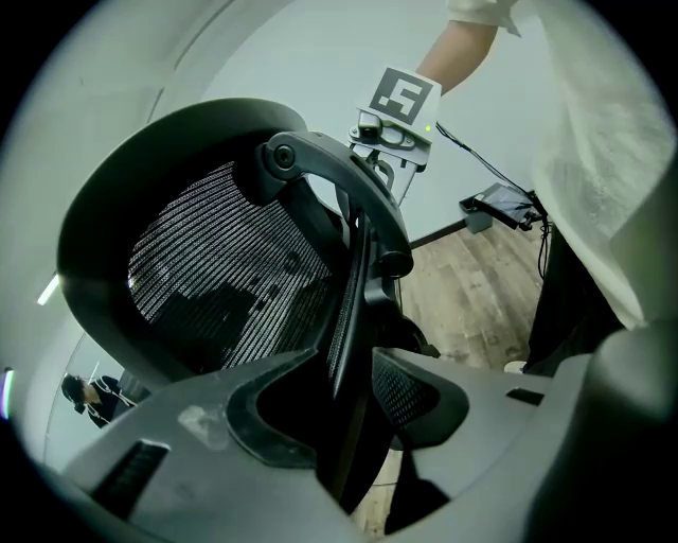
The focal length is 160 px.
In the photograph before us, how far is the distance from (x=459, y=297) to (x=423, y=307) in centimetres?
24.9

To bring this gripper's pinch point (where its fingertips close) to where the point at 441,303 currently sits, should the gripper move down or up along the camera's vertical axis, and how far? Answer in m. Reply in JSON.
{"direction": "down", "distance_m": 0.166}

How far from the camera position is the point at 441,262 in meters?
1.169

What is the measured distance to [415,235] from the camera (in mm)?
1405

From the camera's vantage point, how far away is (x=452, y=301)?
0.904 metres

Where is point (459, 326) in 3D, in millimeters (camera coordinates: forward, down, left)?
(782, 324, -700)

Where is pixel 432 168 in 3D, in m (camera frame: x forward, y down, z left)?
(1.021, -0.806, -0.728)

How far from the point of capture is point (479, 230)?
1.116 metres

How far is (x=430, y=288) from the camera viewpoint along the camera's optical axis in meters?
1.079

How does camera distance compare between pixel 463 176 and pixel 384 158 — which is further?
pixel 463 176

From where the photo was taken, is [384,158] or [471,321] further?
[471,321]

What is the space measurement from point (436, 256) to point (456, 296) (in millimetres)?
442

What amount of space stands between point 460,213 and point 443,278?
0.656 metres

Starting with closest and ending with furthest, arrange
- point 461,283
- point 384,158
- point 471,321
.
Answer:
point 384,158 < point 471,321 < point 461,283

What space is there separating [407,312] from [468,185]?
1.174 metres

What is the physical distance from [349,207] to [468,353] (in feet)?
3.161

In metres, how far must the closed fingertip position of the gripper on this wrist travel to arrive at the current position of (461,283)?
1.176

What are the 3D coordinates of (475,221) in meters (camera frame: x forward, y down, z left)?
(1.086, -0.423, -1.149)

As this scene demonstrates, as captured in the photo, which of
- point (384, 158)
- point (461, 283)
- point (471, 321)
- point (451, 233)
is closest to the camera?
point (384, 158)

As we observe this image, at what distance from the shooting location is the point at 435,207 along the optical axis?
1.206m

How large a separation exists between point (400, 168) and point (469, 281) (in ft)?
3.623

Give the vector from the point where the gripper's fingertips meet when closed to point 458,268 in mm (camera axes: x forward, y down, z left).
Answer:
(922, -69, -874)

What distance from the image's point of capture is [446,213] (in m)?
1.219

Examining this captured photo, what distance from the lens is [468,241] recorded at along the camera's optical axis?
1.118 m

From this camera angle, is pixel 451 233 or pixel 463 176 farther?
pixel 451 233

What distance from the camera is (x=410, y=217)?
1311mm
